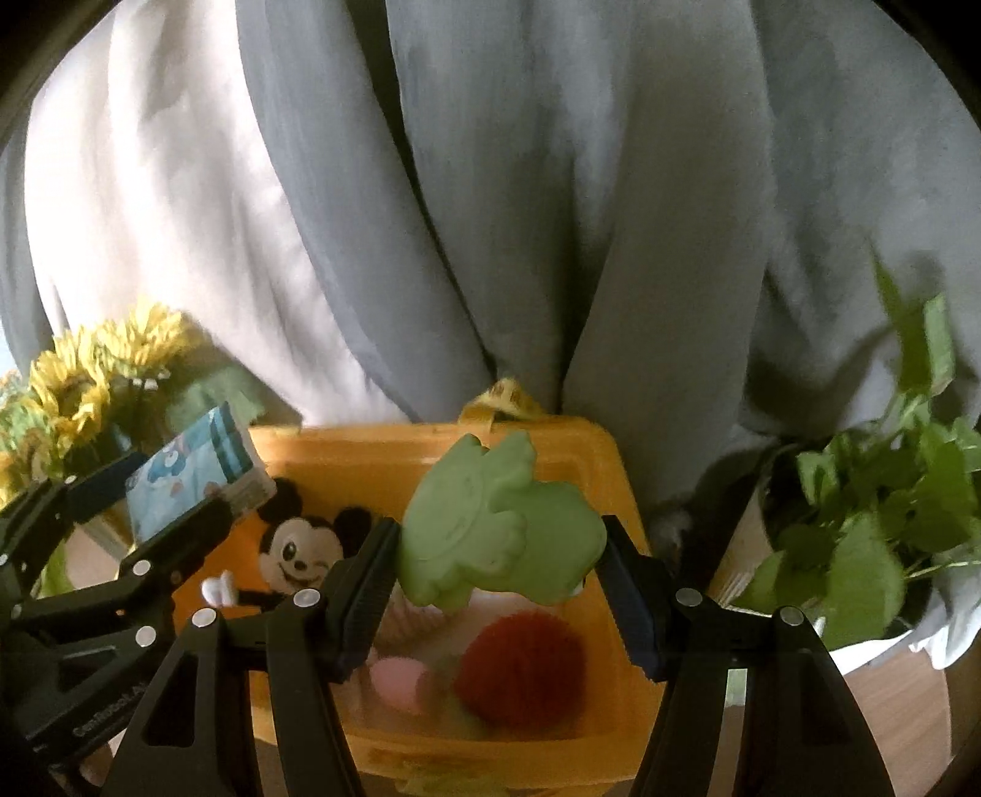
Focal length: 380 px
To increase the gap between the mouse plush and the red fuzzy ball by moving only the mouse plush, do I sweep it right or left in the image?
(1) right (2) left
2
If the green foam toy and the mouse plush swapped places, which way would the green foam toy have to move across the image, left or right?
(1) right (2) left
2
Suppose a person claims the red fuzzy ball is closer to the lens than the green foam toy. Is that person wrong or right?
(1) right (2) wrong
2
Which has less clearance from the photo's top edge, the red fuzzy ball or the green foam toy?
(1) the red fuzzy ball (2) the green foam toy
2
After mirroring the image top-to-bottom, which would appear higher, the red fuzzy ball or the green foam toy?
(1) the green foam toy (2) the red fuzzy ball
2
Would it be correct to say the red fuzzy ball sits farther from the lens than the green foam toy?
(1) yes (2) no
1
